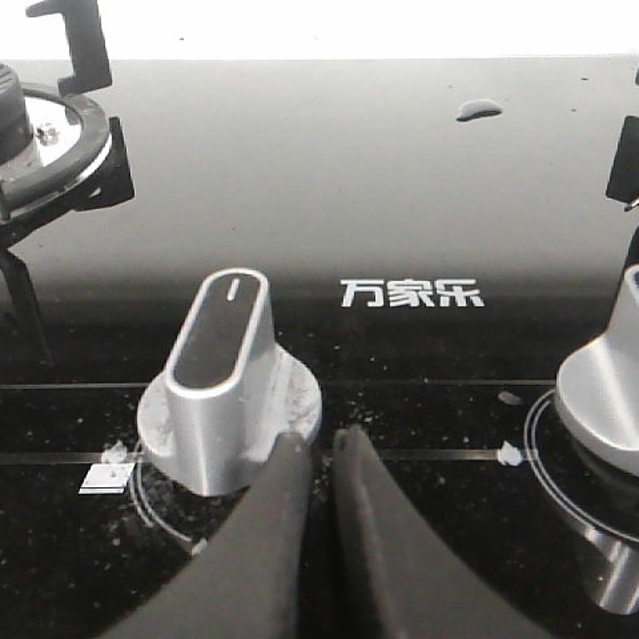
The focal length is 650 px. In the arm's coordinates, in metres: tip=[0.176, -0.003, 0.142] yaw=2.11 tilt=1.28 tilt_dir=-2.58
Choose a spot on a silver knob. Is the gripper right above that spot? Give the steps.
Silver knob: pixel (222, 381)
Spot straight below the gripper: (320, 479)
Offset right in the image ≈ -0.018 m
Offset up in the image ≈ 0.017 m
Image right, in the arm's axes = (cos(yaw), sin(yaw)) = (cos(2.11), sin(2.11)) = (-0.513, 0.858)
Image up, in the arm's axes = (-sin(yaw), cos(yaw)) = (-0.858, -0.513)
Move = offset right × image right + offset up × image up = -0.018 × (-0.513, 0.858) + 0.017 × (-0.858, -0.513) = (-0.005, -0.024) m
Goal = tip + move = (0.176, -0.003) + (-0.005, -0.024) = (0.171, -0.027) m
Distance to move = √((-0.005)² + (-0.024)²) = 0.025 m
Lined up (within 0.02 m)? 0.025 ≥ 0.02, so no
